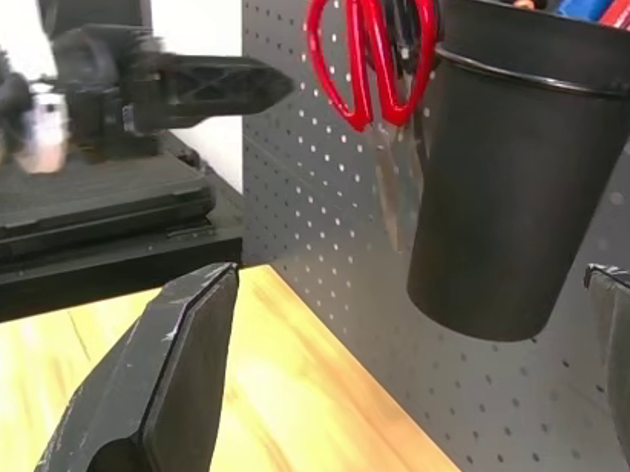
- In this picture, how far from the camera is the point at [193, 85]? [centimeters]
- 31.2 centimeters
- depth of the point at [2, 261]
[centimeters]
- 83.6 centimeters
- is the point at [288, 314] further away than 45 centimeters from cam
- yep
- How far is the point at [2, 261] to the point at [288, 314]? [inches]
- 18.4 inches
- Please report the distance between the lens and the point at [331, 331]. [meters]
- 0.554 meters
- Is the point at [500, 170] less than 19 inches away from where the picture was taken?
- yep
